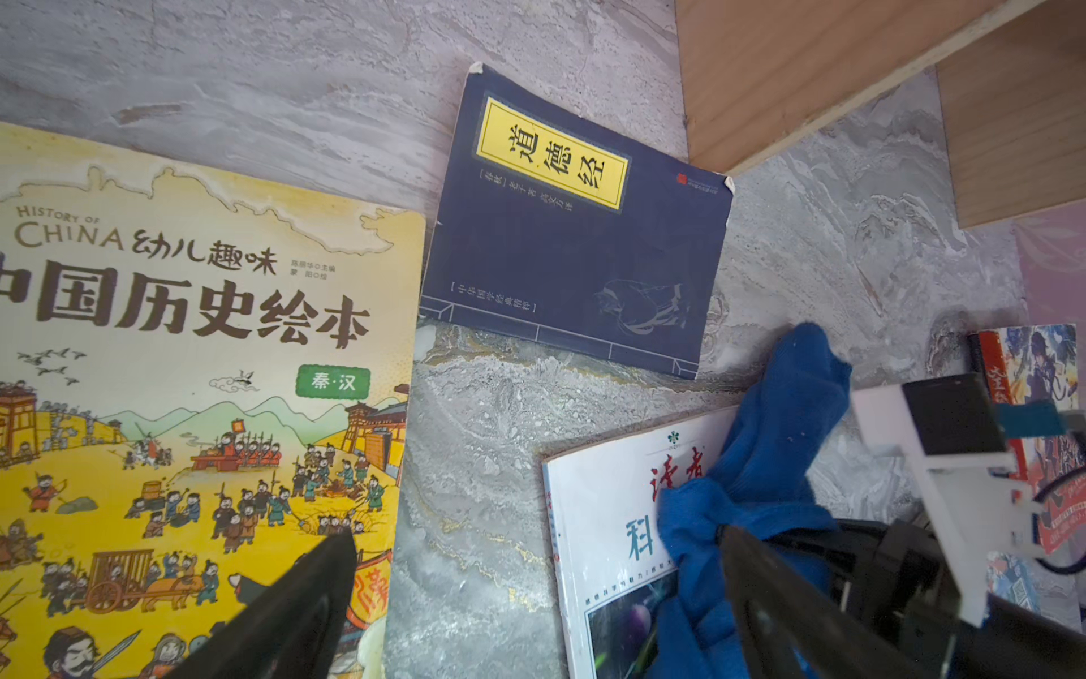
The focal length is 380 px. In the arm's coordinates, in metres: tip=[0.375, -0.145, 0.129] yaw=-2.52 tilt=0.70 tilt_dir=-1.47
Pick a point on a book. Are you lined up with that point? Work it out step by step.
Book: pixel (578, 230)
Going straight down, the gripper lands at: (455, 463)
Offset right in the picture ≈ 0.069 m
Offset up in the picture ≈ 0.123 m
Picture right, in the arm's axes = (cos(yaw), sin(yaw)) = (cos(-2.52), sin(-2.52)) = (-0.813, -0.582)
Picture up, in the arm's axes = (-sin(yaw), cos(yaw)) = (0.582, -0.813)
Move = offset right × picture right + offset up × picture up = 0.069 × (-0.813, -0.582) + 0.123 × (0.582, -0.813) = (0.015, -0.140) m
Goal = tip + move = (0.375, -0.145) + (0.015, -0.140) = (0.390, -0.285) m
Length of the move = √(0.015² + (-0.140)²) = 0.141 m
Lined up (within 0.02 m)? 0.141 ≥ 0.02, so no
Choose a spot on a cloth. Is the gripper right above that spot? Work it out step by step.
Cloth: pixel (752, 493)
Going straight down, the gripper lands at: (455, 463)
Offset right in the picture ≈ 0.177 m
Offset up in the picture ≈ -0.026 m
Picture right, in the arm's axes = (cos(yaw), sin(yaw)) = (cos(-2.52), sin(-2.52)) = (-0.813, -0.582)
Picture up, in the arm's axes = (-sin(yaw), cos(yaw)) = (0.582, -0.813)
Move = offset right × picture right + offset up × picture up = 0.177 × (-0.813, -0.582) + (-0.026) × (0.582, -0.813) = (-0.159, -0.082) m
Goal = tip + move = (0.375, -0.145) + (-0.159, -0.082) = (0.216, -0.227) m
Length of the move = √((-0.159)² + (-0.082)²) = 0.179 m
Lined up (within 0.02 m)? 0.179 ≥ 0.02, so no
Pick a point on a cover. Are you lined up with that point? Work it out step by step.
Cover: pixel (616, 569)
Going straight down, the gripper lands at: (455, 463)
Offset right in the picture ≈ 0.096 m
Offset up in the picture ≈ -0.065 m
Picture right, in the arm's axes = (cos(yaw), sin(yaw)) = (cos(-2.52), sin(-2.52)) = (-0.813, -0.582)
Picture up, in the arm's axes = (-sin(yaw), cos(yaw)) = (0.582, -0.813)
Move = offset right × picture right + offset up × picture up = 0.096 × (-0.813, -0.582) + (-0.065) × (0.582, -0.813) = (-0.116, -0.003) m
Goal = tip + move = (0.375, -0.145) + (-0.116, -0.003) = (0.259, -0.148) m
Length of the move = √((-0.116)² + (-0.003)²) = 0.116 m
Lined up (within 0.02 m)? 0.116 ≥ 0.02, so no
